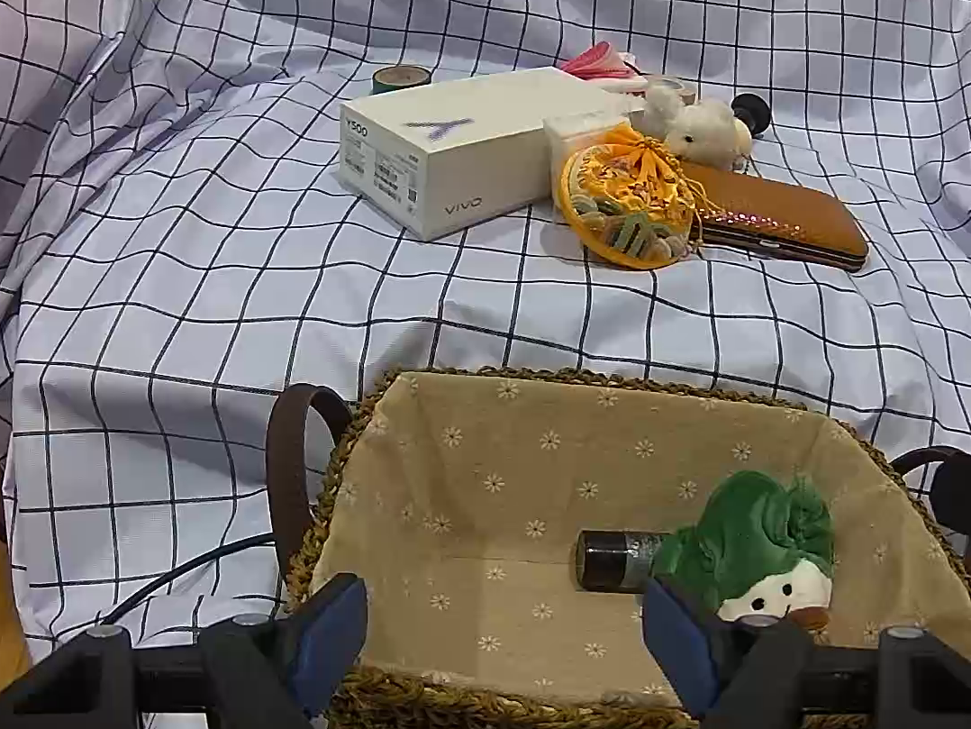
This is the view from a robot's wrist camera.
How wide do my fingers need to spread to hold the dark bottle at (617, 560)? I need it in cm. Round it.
Around 4 cm
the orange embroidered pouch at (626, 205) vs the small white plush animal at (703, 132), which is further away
The small white plush animal
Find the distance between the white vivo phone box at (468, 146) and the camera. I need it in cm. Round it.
Around 33 cm
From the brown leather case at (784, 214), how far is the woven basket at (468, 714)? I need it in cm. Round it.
Around 37 cm
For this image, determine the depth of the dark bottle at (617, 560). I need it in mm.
Around 304 mm
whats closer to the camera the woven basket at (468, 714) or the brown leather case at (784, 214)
The woven basket
